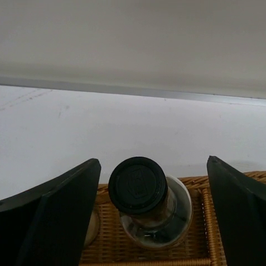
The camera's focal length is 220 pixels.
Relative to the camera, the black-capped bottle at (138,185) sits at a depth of 11.4 centimeters.
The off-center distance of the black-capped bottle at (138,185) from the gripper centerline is 0.7 centimeters to the left.
